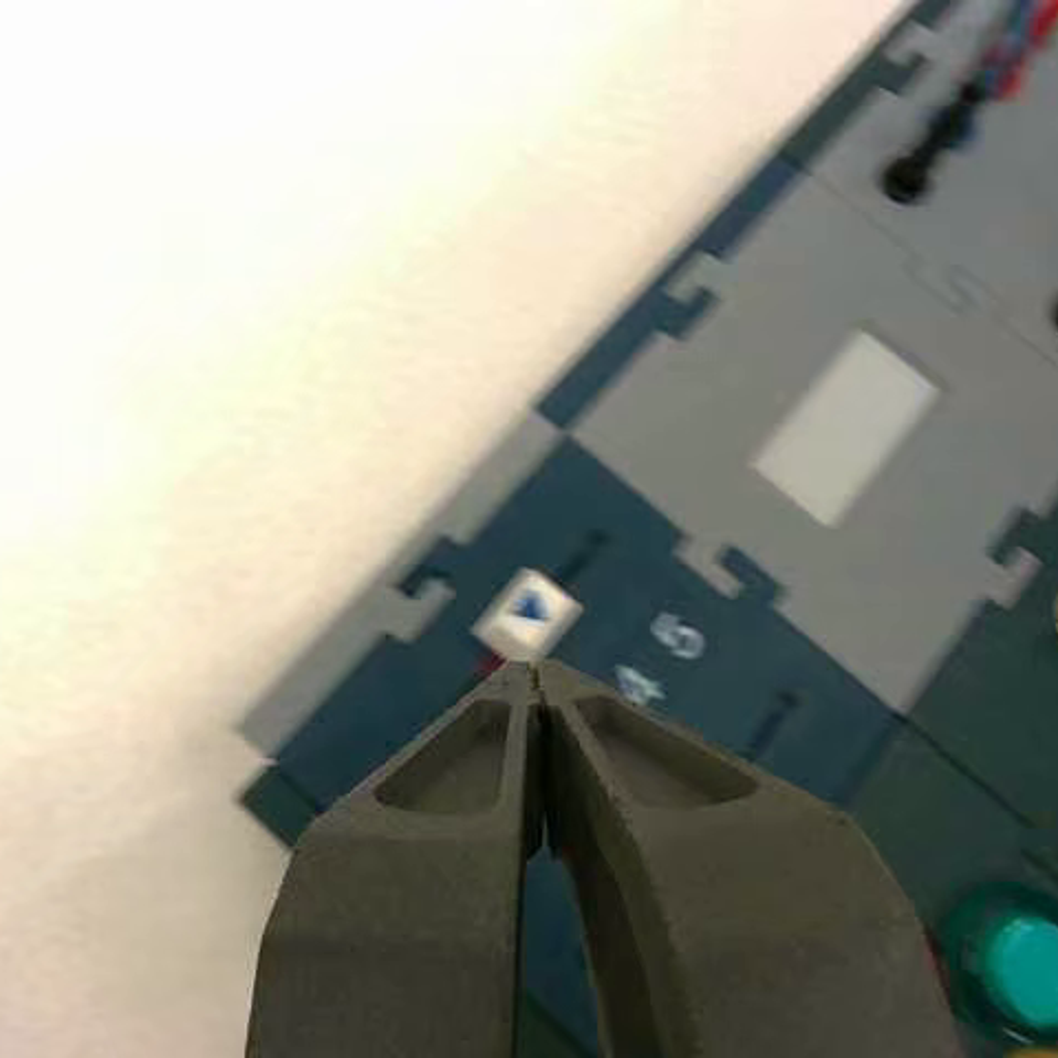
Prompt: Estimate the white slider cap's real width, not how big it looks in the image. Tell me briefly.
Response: Around 0.6 inches, I'd say.

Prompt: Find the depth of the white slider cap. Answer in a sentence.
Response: Its depth is about 7.9 inches.

